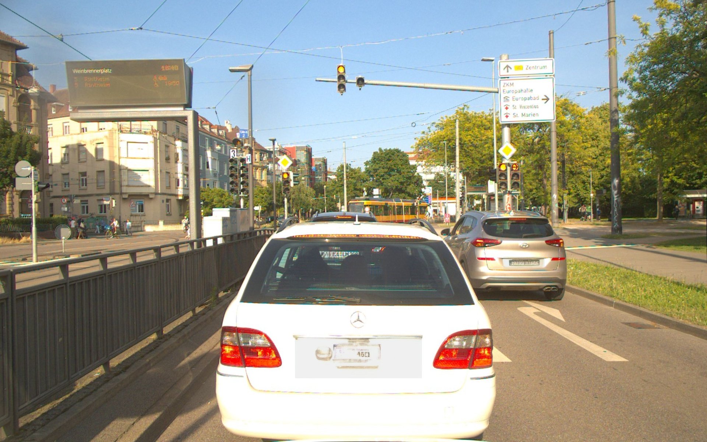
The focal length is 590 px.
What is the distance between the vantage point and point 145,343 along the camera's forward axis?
5981mm

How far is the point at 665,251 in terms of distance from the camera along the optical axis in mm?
18595

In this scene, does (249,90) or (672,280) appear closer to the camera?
(672,280)

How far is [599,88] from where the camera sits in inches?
1143

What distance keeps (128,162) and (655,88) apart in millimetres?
64553

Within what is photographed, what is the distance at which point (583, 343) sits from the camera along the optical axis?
7379mm

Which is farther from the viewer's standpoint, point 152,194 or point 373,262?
point 152,194

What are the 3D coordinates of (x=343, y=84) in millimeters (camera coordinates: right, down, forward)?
(-524, -4024, 18906)

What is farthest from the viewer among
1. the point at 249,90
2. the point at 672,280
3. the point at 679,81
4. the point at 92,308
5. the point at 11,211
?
the point at 11,211

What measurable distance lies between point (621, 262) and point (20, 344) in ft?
50.3

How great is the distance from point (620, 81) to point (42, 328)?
1013 inches

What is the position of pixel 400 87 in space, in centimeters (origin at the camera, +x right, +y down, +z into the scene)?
(133, -403, 1928)

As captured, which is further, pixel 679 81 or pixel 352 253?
pixel 679 81

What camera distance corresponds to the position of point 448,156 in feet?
235

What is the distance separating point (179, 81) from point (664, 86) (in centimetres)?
1948

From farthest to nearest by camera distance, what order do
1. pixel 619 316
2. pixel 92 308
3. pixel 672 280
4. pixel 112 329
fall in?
pixel 672 280
pixel 619 316
pixel 112 329
pixel 92 308

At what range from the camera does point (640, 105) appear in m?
22.8

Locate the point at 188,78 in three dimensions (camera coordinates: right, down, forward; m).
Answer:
(-2.44, -1.90, 8.53)

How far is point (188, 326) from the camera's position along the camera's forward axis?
709 centimetres

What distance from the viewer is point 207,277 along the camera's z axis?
8.49m

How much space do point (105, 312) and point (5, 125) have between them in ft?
142

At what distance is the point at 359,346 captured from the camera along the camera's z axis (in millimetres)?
3196

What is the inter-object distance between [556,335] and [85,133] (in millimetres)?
78561
